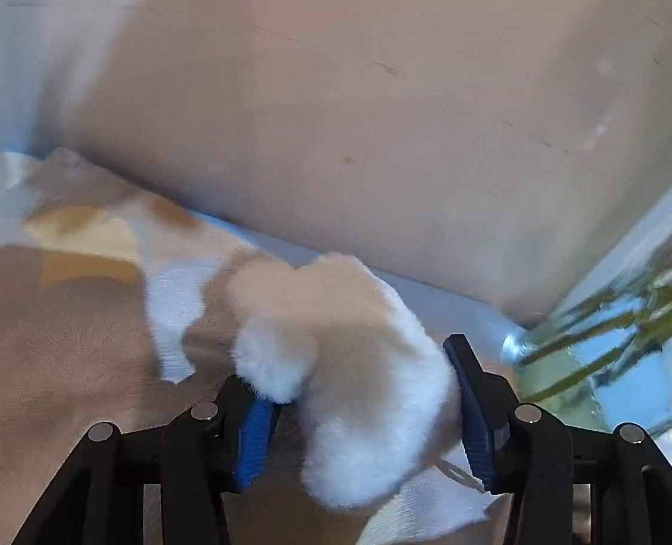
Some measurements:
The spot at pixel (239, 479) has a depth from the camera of 6.8 cm.
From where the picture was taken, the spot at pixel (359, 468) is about 7.8 cm away.
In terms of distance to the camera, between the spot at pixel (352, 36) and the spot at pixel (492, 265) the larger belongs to the spot at pixel (492, 265).
